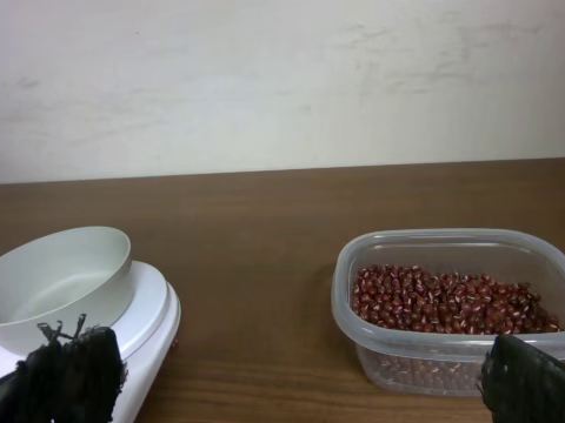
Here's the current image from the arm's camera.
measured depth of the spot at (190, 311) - 37.1 cm.
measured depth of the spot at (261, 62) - 56.8 cm.
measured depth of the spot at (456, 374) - 23.1 cm.
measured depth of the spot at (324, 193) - 55.4 cm.
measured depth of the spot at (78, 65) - 61.8 cm.
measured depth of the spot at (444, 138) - 57.6 cm.
